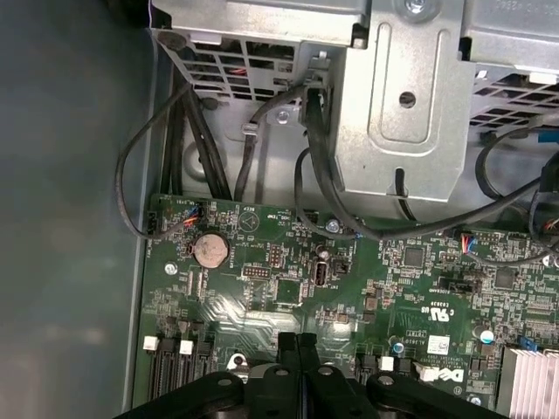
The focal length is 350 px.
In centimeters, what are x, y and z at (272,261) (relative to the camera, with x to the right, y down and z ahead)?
(-0.3, 2.9, 21.0)

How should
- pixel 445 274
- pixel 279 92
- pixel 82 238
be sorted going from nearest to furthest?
pixel 82 238, pixel 279 92, pixel 445 274

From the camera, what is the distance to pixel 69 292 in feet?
0.450

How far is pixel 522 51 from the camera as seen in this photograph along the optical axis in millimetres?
129

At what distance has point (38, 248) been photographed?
0.115 meters

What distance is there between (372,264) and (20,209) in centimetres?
17.6

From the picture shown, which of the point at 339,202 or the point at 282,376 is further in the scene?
the point at 339,202

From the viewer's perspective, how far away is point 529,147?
224 mm

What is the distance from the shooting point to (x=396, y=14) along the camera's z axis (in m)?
0.125

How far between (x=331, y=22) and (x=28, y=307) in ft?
0.475

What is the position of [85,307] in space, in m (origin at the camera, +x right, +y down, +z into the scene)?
(-0.084, 0.041, 0.151)

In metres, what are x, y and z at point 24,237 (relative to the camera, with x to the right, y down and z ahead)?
(-0.080, 0.008, 0.108)

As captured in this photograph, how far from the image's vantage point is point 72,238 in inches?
5.32

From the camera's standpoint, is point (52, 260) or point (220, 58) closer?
point (52, 260)

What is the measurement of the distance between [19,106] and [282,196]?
14.6cm

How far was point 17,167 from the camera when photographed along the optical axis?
0.334ft

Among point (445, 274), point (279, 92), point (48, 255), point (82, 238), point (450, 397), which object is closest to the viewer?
point (450, 397)

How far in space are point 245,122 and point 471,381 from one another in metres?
0.216

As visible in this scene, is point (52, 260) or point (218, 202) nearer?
point (52, 260)

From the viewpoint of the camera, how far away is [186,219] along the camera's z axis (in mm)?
187

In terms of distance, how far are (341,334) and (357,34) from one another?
6.47 inches

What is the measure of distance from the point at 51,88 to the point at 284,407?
0.121 m

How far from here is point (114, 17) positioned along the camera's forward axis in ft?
0.485
